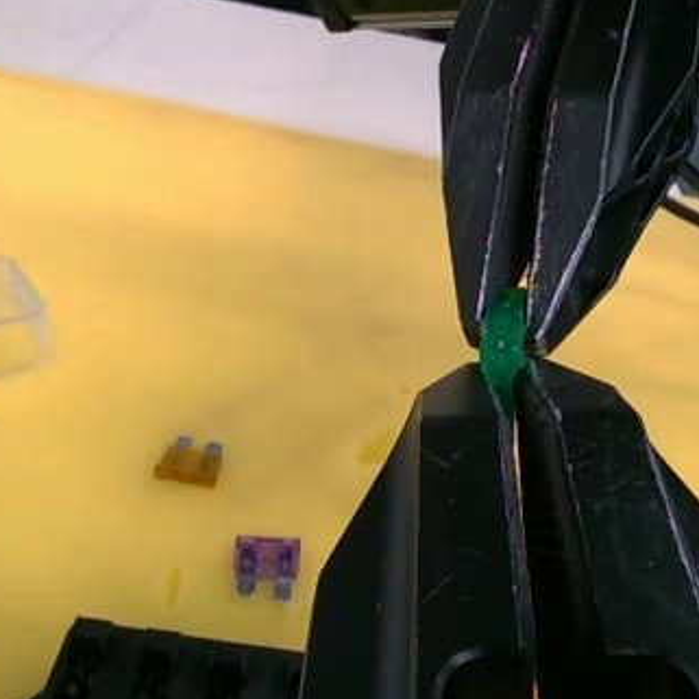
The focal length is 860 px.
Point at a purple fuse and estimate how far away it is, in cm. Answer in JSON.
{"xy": [260, 554], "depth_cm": 25.0}
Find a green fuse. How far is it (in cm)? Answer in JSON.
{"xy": [501, 325], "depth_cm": 9.3}
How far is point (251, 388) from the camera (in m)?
0.315
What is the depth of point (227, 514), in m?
0.270
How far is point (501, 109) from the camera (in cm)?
10.3
